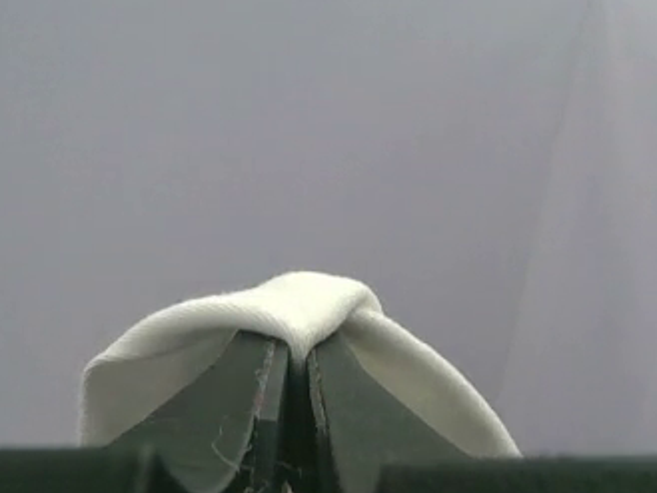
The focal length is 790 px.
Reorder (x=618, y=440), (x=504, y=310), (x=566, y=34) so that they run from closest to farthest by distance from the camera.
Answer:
(x=618, y=440) < (x=566, y=34) < (x=504, y=310)

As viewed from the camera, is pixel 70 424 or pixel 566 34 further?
pixel 566 34

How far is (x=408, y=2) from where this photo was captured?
3.167 ft

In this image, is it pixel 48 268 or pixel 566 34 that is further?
pixel 566 34

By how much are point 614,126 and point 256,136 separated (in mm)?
498

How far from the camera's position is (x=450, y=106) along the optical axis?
104.3 cm

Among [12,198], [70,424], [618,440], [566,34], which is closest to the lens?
[12,198]

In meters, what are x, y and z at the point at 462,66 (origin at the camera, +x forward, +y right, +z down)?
(1.035, 0.176, -0.238)

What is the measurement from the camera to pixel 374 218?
3.372 feet

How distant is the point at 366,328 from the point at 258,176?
793 mm

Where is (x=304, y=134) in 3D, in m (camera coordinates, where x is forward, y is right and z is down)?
(0.945, -0.029, -0.136)

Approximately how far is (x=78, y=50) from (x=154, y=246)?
22.8cm

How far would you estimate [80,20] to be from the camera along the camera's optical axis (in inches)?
30.59

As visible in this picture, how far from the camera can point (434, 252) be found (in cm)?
109.3

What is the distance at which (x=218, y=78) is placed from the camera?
2.853 feet

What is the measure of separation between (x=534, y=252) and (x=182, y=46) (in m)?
0.612

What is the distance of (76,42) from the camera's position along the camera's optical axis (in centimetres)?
78.0

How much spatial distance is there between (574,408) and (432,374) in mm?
1014

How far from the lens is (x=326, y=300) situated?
13.8 centimetres

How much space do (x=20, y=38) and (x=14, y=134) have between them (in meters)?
0.095

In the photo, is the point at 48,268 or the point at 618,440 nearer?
the point at 48,268

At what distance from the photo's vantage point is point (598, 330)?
1.071 metres

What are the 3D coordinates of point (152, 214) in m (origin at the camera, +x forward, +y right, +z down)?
(0.868, -0.196, -0.036)
